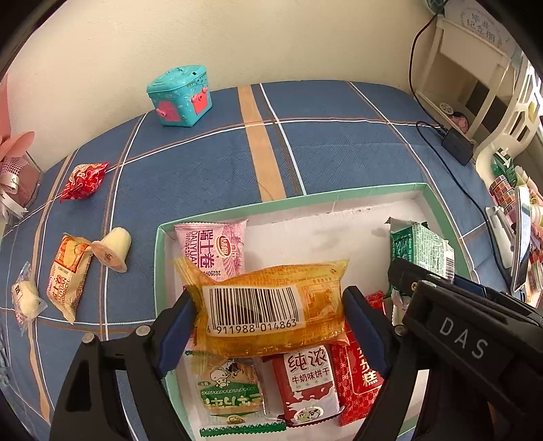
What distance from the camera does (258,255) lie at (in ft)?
0.594

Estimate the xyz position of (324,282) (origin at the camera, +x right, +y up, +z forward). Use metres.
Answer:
(0.028, -0.026, 0.105)

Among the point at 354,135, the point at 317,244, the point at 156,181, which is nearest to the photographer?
the point at 317,244

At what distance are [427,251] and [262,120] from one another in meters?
0.255

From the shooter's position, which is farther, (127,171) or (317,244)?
(127,171)

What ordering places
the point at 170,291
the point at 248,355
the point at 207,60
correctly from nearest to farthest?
1. the point at 248,355
2. the point at 170,291
3. the point at 207,60

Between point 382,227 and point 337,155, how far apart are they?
10.3 centimetres

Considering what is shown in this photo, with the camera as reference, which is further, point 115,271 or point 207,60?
point 207,60

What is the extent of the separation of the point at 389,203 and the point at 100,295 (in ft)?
1.105

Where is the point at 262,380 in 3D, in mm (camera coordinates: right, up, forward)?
(-6, -108, 126)

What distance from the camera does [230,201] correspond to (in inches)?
8.19

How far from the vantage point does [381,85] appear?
35.9 centimetres

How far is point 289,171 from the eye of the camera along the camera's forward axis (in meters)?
0.222

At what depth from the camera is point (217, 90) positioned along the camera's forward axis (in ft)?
1.082

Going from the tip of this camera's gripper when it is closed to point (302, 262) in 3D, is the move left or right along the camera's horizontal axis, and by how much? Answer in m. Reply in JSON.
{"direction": "right", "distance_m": 0.028}

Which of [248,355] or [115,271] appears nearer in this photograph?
[248,355]

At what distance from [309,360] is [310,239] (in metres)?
0.105

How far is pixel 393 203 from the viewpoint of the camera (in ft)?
0.670

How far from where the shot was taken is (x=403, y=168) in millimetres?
230

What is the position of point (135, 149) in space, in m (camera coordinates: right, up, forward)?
(-0.210, 0.129, 0.255)

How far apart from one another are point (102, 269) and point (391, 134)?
43.5cm

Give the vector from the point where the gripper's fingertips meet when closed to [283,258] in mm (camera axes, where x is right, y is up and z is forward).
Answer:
(11, 13, 49)

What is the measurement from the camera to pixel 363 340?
7.3cm

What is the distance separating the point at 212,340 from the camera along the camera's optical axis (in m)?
0.083

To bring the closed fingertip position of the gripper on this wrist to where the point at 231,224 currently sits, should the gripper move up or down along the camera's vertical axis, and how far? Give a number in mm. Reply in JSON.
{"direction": "up", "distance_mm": 42}

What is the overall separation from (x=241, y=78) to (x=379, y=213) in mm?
369

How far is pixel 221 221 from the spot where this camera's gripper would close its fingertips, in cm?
7.6
